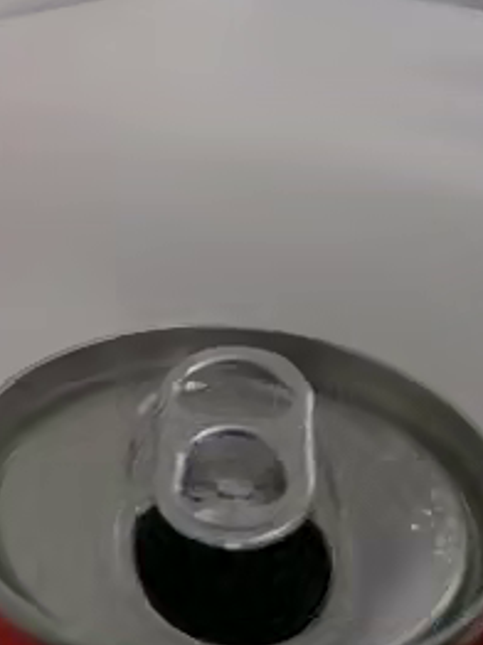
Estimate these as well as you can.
Say which is nearer to the lens: point column 242, row 171 or point column 203, row 84. point column 242, row 171
Say which is nearer to the lens: point column 25, row 190 or point column 434, row 97. point column 25, row 190
Say which is nearer to the lens: point column 316, row 25 or point column 422, row 348. point column 422, row 348
Say how far point column 422, row 348 is from point column 203, row 84. 30.8 centimeters
What's the depth of point column 474, row 387 in this frame? 30.1 centimeters
So how far is point column 474, row 387 from point column 316, row 25? 50.9 centimeters
